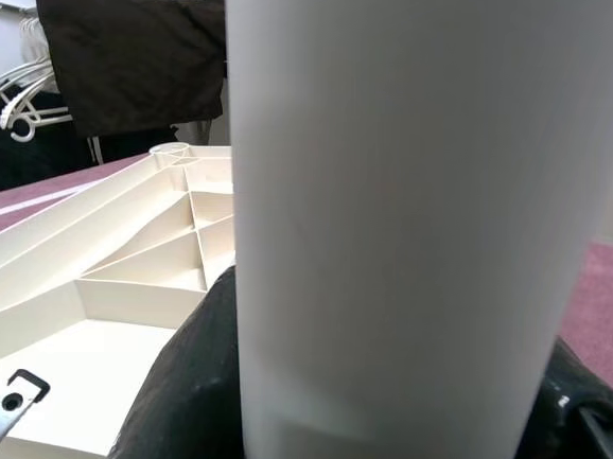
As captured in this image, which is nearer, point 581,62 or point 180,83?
point 581,62

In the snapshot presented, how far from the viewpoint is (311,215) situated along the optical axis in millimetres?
53

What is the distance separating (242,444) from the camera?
0.06m

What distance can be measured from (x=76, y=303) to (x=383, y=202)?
0.26 m

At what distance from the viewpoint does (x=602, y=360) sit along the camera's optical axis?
274 millimetres

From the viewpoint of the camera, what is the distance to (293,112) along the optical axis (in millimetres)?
50

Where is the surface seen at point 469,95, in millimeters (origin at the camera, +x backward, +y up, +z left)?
(-45, 14, -17)

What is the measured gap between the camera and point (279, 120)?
5.2cm

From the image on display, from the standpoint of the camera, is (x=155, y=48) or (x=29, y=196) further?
(x=155, y=48)

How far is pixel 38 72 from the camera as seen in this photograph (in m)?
0.76

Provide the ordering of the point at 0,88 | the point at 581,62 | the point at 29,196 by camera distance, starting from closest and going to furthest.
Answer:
the point at 581,62, the point at 29,196, the point at 0,88

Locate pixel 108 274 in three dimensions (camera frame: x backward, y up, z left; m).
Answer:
(-0.271, -0.028, 0.125)

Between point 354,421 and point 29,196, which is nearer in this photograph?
point 354,421

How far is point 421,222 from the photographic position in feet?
0.16

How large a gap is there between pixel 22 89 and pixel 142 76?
0.21 meters

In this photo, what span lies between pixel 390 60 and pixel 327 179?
0.048 feet

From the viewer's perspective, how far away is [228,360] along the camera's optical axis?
0.204 feet

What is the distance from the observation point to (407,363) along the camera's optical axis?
56 millimetres

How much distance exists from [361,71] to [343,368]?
1.49 inches

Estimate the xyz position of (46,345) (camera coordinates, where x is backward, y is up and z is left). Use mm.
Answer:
(-244, -66, 149)

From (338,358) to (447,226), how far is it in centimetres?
2.3

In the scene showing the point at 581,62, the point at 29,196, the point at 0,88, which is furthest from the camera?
the point at 0,88
